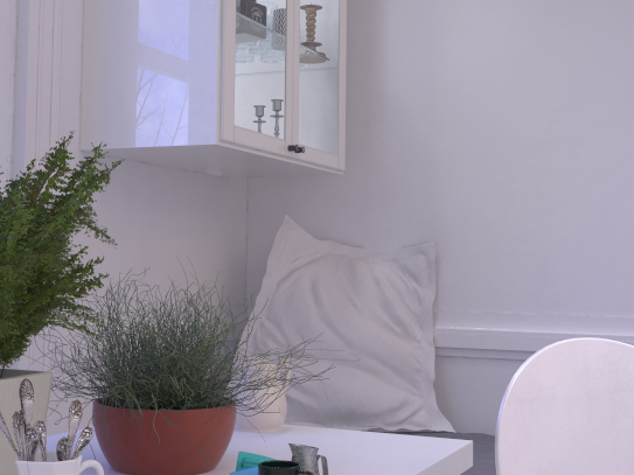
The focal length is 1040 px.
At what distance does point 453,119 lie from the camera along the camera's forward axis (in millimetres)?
3158

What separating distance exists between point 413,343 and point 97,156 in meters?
1.79

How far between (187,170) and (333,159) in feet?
1.42

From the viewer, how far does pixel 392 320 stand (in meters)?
3.11

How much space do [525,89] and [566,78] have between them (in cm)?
12

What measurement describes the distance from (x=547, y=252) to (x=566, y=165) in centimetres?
26

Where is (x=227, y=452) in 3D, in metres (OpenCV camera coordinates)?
(-0.16, 0.38, 1.86)

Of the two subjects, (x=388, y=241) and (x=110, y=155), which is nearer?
(x=110, y=155)

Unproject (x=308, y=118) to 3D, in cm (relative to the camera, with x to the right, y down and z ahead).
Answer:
(-2, -33, 288)

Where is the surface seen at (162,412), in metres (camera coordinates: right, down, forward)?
(-0.24, 0.27, 1.60)

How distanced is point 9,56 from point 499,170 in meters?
1.47

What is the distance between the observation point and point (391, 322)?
3111 mm

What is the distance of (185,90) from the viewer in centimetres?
243

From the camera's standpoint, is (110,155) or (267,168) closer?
(110,155)

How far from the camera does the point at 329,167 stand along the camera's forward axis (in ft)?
9.95

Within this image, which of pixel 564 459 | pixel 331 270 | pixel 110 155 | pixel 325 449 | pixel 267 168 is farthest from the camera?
pixel 331 270

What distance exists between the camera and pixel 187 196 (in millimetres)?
3048

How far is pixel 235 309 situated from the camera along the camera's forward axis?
131 inches

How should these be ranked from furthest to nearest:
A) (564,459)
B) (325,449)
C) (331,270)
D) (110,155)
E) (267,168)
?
(331,270), (267,168), (110,155), (325,449), (564,459)

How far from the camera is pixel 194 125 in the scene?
2.42m

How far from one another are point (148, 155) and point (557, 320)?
4.14 feet

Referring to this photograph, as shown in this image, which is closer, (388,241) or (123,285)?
(123,285)

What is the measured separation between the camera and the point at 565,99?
9.95 ft
